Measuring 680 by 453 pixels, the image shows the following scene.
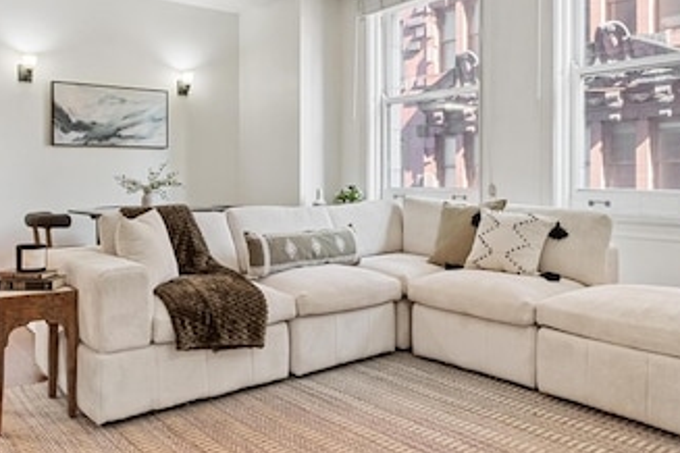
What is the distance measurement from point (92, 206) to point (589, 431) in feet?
14.9

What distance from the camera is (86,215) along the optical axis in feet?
16.8

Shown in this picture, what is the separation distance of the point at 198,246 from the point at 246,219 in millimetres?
441

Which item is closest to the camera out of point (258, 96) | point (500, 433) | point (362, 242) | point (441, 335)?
point (500, 433)

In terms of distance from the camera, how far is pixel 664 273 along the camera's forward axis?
154 inches

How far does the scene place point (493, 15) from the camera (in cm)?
465

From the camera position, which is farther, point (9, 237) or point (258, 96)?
point (258, 96)

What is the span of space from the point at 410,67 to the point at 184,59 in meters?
2.33

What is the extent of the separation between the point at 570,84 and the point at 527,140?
463 millimetres

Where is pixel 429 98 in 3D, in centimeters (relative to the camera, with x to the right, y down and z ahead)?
(74, -109, 534)

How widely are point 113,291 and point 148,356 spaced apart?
1.06 ft

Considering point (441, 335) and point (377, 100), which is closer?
point (441, 335)

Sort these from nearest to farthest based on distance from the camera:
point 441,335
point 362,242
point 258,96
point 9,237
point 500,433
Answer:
point 500,433
point 441,335
point 362,242
point 9,237
point 258,96

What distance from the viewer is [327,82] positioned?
6007 mm

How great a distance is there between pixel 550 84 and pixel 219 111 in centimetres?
335

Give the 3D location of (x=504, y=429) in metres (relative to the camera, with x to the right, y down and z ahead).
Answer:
(0.64, 0.80, 2.66)

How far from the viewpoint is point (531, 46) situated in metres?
4.45

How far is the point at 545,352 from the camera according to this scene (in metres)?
3.01

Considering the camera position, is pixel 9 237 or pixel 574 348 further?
pixel 9 237

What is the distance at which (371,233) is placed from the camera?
428 centimetres

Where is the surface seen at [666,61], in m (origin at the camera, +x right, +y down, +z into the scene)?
(1.91, -0.99, 3.87)

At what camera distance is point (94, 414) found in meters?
2.53

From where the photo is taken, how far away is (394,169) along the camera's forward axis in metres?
5.73
